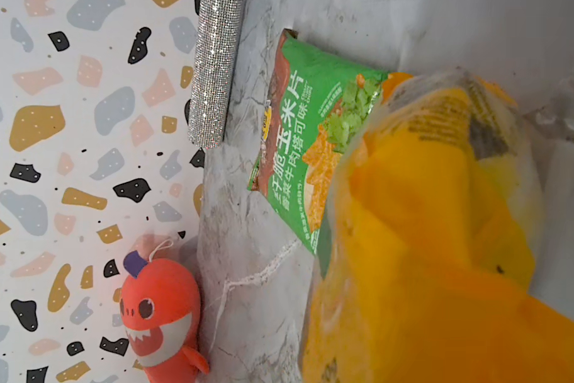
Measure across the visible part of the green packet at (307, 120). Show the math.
Physical size ≈ 11.6 cm
Edges: (272, 206), (335, 55)
Size in pixels = √((335 - 272)² + (206 - 55)²) = 164 px
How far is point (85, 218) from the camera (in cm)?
53.7
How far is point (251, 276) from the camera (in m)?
0.43
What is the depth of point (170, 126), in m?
0.55
